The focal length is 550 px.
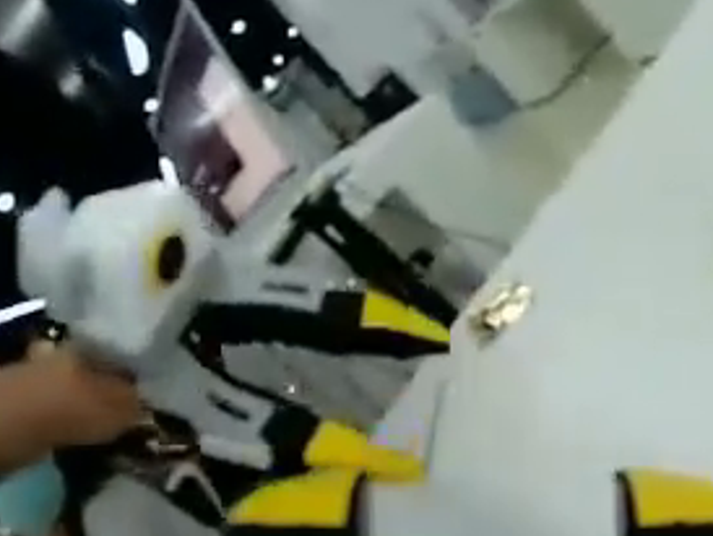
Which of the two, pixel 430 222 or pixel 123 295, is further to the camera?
pixel 430 222

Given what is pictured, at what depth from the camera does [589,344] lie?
33.4 centimetres

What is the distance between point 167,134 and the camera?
2.458ft

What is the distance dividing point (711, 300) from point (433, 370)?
0.27 meters

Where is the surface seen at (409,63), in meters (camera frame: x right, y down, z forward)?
(0.398, -1.707, 4.336)

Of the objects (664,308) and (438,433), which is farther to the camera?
(438,433)

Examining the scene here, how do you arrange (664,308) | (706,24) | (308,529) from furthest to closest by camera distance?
(706,24), (664,308), (308,529)

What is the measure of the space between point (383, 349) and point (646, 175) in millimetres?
309

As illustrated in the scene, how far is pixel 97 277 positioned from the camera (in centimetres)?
20.5

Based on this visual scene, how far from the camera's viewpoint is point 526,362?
0.38 meters

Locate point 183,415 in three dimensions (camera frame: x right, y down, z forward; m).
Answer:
(-0.078, 0.063, 0.224)

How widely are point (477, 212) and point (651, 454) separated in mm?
1873

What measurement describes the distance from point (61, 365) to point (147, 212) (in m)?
0.11

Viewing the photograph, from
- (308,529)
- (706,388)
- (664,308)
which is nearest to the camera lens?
(308,529)

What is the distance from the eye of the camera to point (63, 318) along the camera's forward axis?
220mm

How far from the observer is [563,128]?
2834 millimetres

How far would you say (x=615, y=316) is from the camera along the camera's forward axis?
333 millimetres

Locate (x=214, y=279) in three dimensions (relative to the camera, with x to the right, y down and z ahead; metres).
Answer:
(-0.071, 0.006, 0.267)

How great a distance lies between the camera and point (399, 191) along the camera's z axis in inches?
76.30

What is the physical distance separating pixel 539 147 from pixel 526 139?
0.30m

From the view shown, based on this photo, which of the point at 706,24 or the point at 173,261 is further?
the point at 706,24

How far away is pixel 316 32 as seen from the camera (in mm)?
4607

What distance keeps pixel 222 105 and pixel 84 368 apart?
405 millimetres
